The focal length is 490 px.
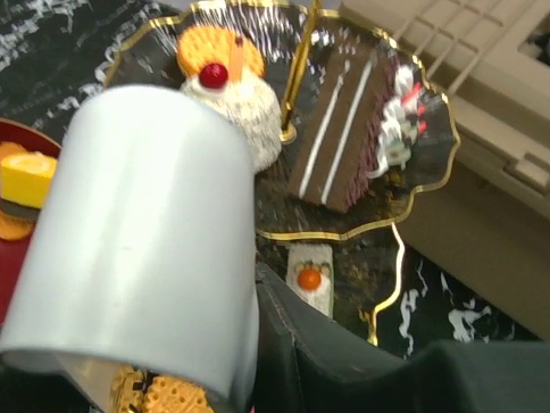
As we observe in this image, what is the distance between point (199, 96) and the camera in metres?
0.214

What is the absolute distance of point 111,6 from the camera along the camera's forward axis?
668 millimetres

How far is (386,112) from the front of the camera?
0.219m

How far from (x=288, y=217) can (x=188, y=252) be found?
0.134 metres

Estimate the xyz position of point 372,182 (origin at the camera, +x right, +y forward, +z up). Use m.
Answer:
(0.043, 0.231, 0.011)

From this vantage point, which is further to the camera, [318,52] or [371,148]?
[318,52]

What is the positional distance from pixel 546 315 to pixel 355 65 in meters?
0.353

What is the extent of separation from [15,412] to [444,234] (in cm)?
46.0

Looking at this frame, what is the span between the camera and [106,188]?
0.081 meters

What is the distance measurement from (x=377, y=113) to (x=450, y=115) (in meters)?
0.058

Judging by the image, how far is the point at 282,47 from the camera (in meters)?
0.268

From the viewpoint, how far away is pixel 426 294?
19.99 inches

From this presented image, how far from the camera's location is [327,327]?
95 millimetres

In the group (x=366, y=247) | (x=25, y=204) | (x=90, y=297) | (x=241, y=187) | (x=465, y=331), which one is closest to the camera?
(x=90, y=297)

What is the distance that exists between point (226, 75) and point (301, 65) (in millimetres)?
35

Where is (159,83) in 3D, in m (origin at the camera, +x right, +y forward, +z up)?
(-0.061, 0.253, 0.064)

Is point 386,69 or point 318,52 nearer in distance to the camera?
point 386,69

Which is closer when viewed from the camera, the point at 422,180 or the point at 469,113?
the point at 422,180

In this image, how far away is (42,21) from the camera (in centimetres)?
62.2

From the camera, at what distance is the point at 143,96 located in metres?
0.092

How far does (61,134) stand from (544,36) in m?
0.461

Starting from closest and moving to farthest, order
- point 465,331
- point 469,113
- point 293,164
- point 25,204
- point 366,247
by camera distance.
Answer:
point 293,164, point 366,247, point 469,113, point 25,204, point 465,331

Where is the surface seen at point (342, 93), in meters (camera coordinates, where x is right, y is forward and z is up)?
(0.029, 0.226, 0.050)
